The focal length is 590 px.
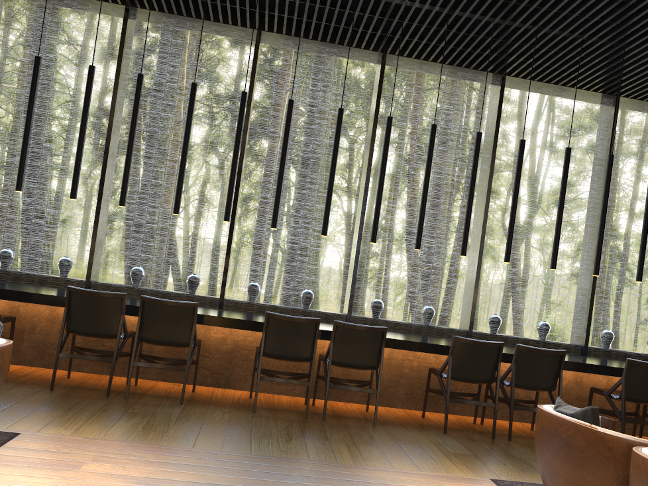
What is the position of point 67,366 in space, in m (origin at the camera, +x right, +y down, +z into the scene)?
(-2.36, 1.14, 5.36)

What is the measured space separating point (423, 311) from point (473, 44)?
3093 millimetres

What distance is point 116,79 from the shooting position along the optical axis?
266 inches

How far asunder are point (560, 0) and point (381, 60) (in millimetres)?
2192

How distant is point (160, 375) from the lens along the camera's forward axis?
17.9 feet

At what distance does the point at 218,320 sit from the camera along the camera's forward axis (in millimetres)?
5210

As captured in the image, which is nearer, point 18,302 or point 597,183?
point 18,302

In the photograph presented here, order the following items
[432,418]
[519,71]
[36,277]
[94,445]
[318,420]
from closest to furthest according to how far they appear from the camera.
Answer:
[94,445], [318,420], [432,418], [36,277], [519,71]

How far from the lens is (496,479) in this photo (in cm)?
372

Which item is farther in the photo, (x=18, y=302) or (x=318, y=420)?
(x=18, y=302)

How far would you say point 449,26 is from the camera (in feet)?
21.0

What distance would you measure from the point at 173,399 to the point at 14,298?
1650 mm

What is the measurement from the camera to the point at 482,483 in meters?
3.61

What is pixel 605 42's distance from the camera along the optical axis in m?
6.17

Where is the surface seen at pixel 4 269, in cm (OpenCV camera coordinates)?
(-357, 30, 656)

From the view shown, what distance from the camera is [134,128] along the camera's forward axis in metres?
5.57

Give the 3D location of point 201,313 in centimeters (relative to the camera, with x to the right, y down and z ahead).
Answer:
(-111, 64, 527)

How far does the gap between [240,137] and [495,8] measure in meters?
2.72

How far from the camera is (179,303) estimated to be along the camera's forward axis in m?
4.70

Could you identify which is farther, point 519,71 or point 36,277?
point 519,71

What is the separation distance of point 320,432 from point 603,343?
4585 millimetres

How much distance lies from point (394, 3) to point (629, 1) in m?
2.10

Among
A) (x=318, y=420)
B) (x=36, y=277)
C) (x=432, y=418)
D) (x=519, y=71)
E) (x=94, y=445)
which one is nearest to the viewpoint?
(x=94, y=445)
